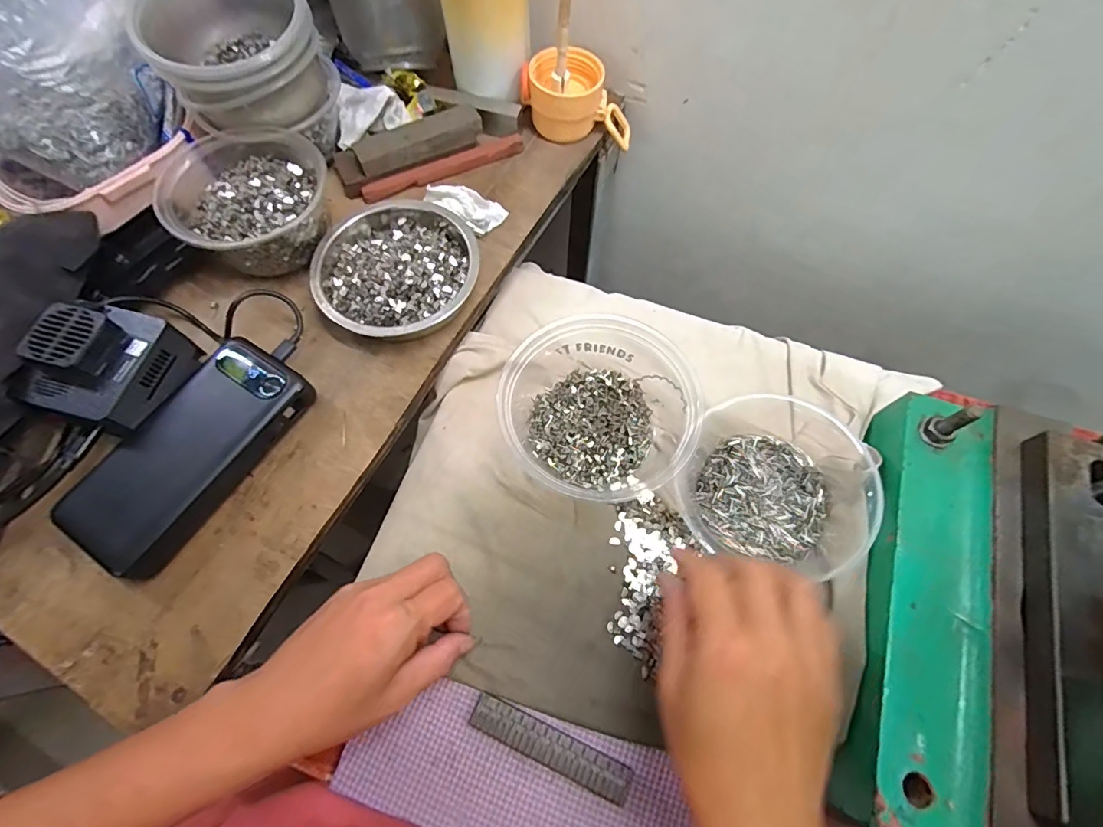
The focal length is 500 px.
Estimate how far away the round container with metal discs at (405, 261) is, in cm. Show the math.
Edge pixels: (310, 267), (480, 267)
Actual size: about 13.2 cm
Size in pixels = 480 - 310 = 170 px
Depth = focal length * actual size / size in pixels = 500 * 13.2 / 170 = 38.8 cm
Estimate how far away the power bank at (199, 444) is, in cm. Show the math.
Edge pixels: (281, 361), (88, 555)
Actual size: about 18.1 cm
Size in pixels = sqrt((281 - 88)^2 + (555 - 361)^2) = 274 px
Depth = focal length * actual size / size in pixels = 500 * 18.1 / 274 = 33.0 cm
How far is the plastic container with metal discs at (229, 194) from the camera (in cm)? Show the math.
Edge pixels: (152, 207), (326, 207)
Actual size: about 13.4 cm
Size in pixels = 326 - 152 = 174 px
Depth = focal length * actual size / size in pixels = 500 * 13.4 / 174 = 38.5 cm
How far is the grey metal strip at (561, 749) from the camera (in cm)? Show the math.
Edge pixels: (475, 706), (629, 790)
Actual size: about 10.4 cm
Size in pixels = sqrt((629 - 475)^2 + (790 - 706)^2) = 175 px
Depth = focal length * actual size / size in pixels = 500 * 10.4 / 175 = 29.7 cm
